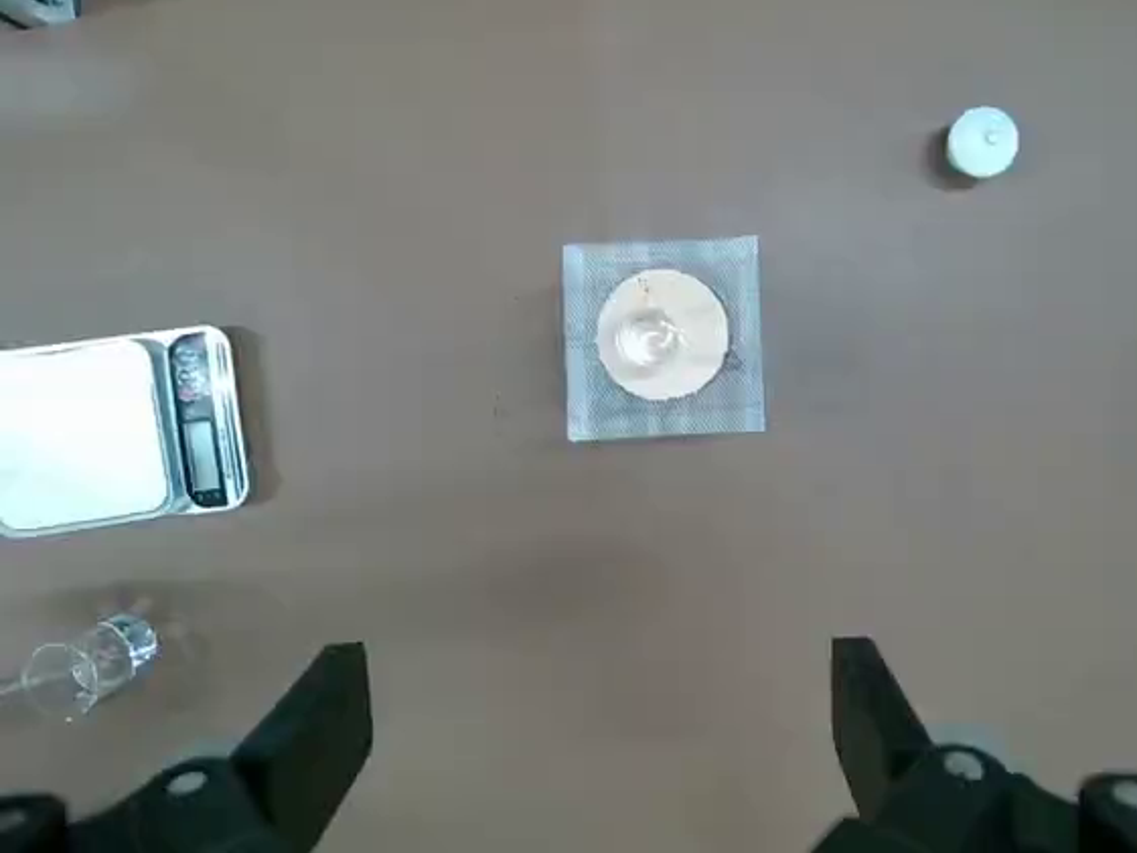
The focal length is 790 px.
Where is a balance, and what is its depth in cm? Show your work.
Location: (118, 426)
Opposite edges: (103, 340), (127, 521)
Size in pixels = √((127 - 103)² + (521 - 340)²) = 183 px
Physical size ≈ 14.3 cm
Depth = focal length × physical size / size in pixels = 790 × 14.3 / 183 = 61.7 cm
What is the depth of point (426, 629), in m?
0.64
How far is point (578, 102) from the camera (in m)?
0.62
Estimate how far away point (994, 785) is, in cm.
9.3
